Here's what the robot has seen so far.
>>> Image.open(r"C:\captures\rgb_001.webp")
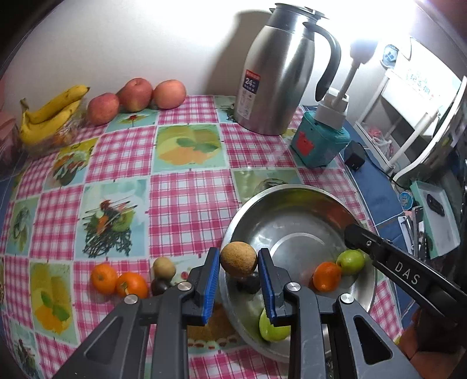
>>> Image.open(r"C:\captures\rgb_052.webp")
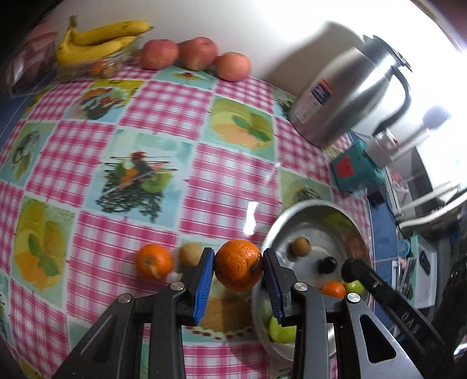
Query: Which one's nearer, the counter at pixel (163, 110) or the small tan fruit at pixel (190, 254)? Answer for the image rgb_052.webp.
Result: It looks like the small tan fruit is nearer.
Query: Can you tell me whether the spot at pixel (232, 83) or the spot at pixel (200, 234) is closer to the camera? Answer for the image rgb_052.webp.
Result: Going with the spot at pixel (200, 234).
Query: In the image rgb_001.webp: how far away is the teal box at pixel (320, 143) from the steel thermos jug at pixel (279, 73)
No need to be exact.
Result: Approximately 5 in.
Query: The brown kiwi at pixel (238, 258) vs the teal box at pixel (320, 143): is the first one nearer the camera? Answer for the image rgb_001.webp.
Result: Yes.
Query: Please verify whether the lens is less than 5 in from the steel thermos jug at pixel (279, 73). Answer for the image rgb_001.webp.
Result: No.
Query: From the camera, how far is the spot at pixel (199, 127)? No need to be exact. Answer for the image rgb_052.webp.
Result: It's about 9 in away.
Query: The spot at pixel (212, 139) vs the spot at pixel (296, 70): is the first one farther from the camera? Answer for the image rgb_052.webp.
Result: No.
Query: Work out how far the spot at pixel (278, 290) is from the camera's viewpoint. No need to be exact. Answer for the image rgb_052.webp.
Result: 3 in.
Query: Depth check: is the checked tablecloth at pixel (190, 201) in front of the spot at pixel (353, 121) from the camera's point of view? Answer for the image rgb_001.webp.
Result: Yes.
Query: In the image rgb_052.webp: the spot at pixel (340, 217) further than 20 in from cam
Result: No.
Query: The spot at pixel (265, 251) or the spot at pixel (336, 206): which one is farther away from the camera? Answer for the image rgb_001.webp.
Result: Probably the spot at pixel (336, 206).
